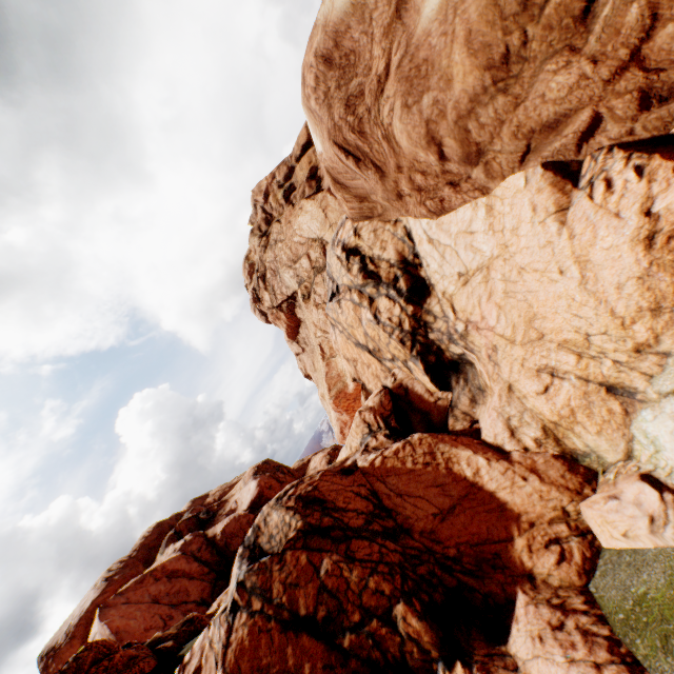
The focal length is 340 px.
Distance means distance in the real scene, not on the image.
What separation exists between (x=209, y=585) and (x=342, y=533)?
138 ft

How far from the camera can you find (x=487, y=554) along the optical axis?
7012 millimetres

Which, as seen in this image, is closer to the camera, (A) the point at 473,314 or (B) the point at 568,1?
(B) the point at 568,1

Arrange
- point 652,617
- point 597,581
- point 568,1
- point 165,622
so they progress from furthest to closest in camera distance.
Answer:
point 165,622 > point 568,1 > point 597,581 > point 652,617

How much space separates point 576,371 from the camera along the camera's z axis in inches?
293

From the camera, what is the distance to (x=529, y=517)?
23.3ft

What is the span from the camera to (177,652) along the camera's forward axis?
33.0ft

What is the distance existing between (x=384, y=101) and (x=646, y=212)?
728 cm

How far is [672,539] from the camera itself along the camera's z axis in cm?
492

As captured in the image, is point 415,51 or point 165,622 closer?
point 415,51

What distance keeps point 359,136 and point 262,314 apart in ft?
103

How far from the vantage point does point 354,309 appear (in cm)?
1506

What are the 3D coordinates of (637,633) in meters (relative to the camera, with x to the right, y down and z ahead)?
(4.08, 4.03, 4.58)

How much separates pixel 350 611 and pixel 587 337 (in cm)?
760

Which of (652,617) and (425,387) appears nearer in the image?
(652,617)

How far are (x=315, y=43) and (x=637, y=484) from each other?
14447 millimetres

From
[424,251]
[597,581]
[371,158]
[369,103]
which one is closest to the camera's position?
[597,581]

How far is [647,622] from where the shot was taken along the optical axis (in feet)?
15.0

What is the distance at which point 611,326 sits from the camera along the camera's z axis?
6.68 metres

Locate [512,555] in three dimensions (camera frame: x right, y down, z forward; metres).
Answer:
(3.48, 4.34, 6.70)

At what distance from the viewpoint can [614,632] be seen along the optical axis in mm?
4852

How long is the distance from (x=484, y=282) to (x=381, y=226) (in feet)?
18.2

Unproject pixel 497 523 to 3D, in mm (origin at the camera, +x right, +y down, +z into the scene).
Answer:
(3502, 4076, 7348)
